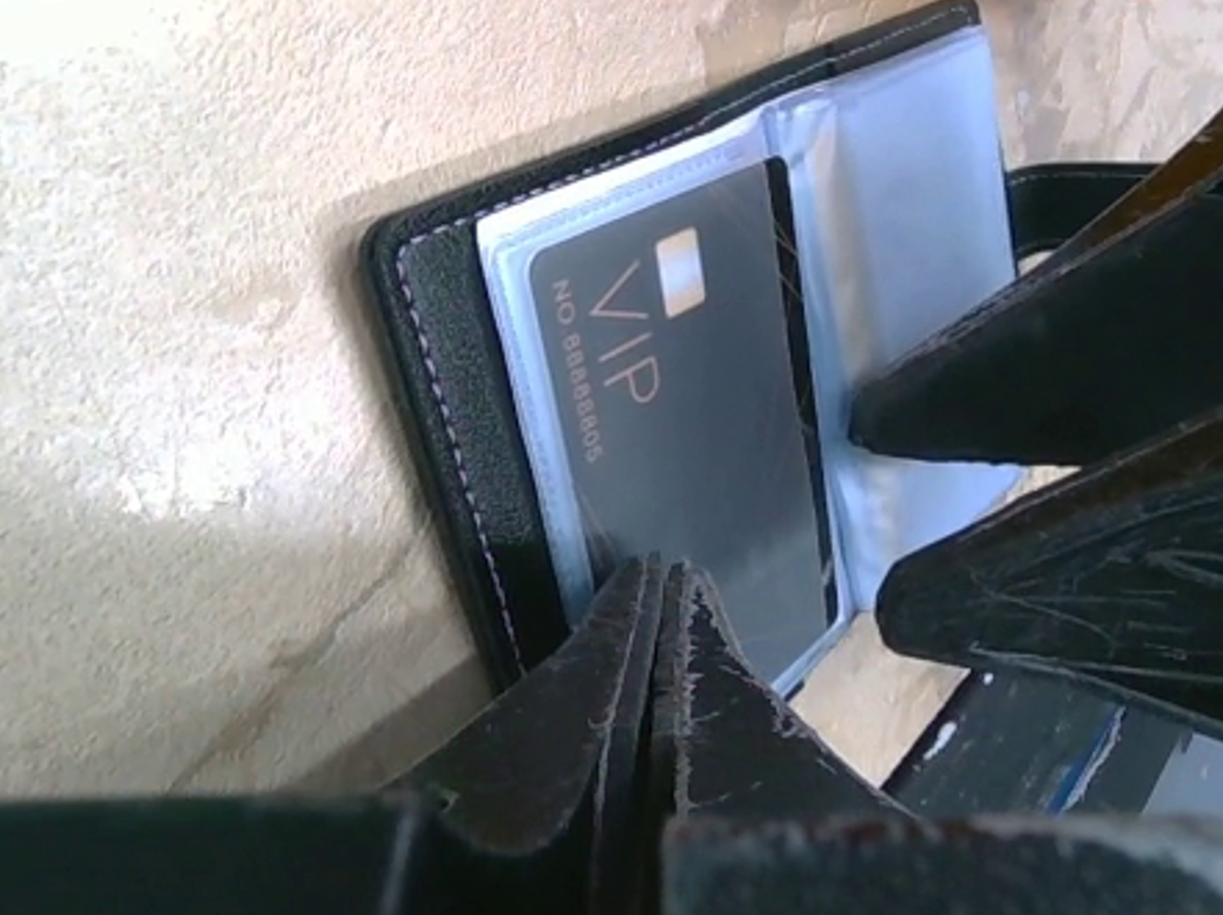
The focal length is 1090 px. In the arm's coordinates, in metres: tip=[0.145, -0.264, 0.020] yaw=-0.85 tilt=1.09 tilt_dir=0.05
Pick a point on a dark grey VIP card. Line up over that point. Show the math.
Dark grey VIP card: at (669, 306)
Going straight down, the gripper lands at: (607, 578)
Offset right in the image ~ 0.007 m
Offset up in the image ~ 0.039 m
Image right, in the arm's axes = (cos(yaw), sin(yaw)) = (cos(-0.85), sin(-0.85)) = (0.660, -0.751)
Image up, in the arm's axes = (-sin(yaw), cos(yaw)) = (0.751, 0.660)
Move = offset right * image right + offset up * image up = 0.007 * (0.660, -0.751) + 0.039 * (0.751, 0.660) = (0.034, 0.020) m
New position = tip + move = (0.145, -0.264) + (0.034, 0.020) = (0.179, -0.244) m
Distance to move = sqrt(0.034**2 + 0.020**2) = 0.039 m
Already lined up (within 0.02 m)? 0.039 >= 0.02, so no
